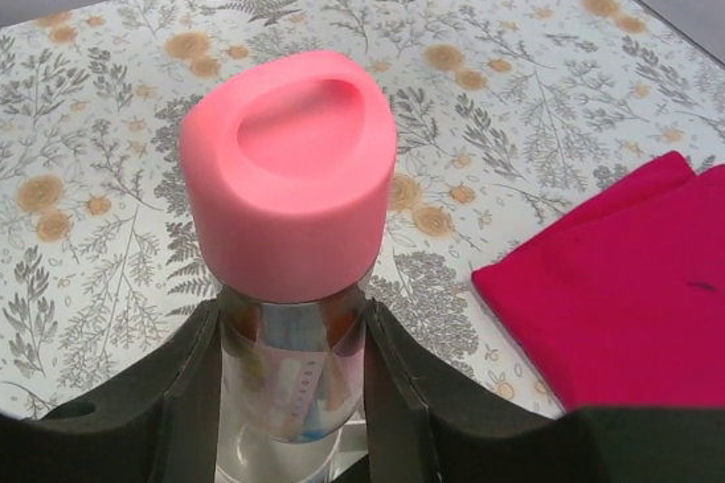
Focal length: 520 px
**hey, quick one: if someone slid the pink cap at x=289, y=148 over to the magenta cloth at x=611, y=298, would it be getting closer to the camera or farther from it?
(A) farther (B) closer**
(A)

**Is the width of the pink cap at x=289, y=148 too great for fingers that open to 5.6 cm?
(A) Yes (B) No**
(B)

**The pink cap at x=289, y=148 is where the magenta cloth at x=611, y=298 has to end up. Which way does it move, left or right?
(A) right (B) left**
(B)

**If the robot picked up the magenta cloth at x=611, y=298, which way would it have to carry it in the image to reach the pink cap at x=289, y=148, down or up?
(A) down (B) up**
(B)

